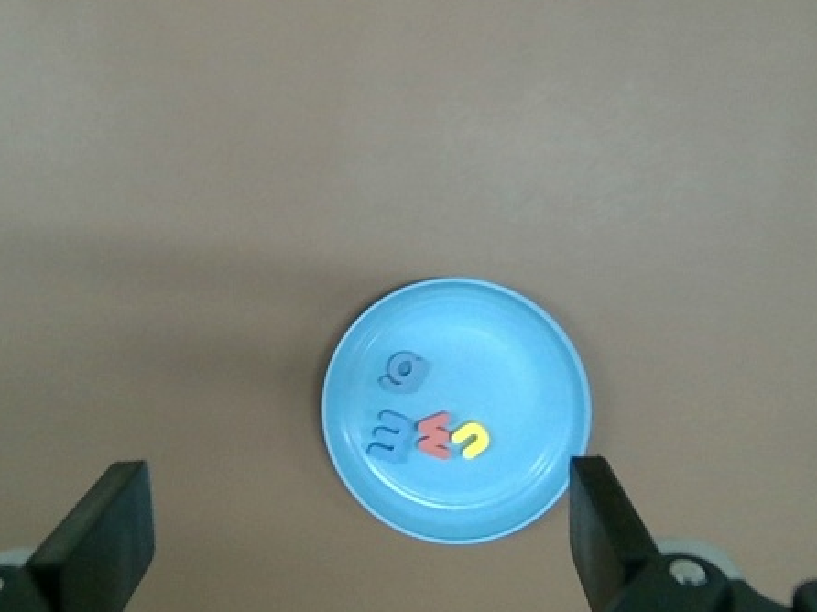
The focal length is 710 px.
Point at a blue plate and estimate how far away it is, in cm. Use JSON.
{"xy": [455, 385], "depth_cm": 53.9}
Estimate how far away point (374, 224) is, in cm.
54.7
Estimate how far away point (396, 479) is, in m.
0.54
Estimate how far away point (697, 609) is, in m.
0.10
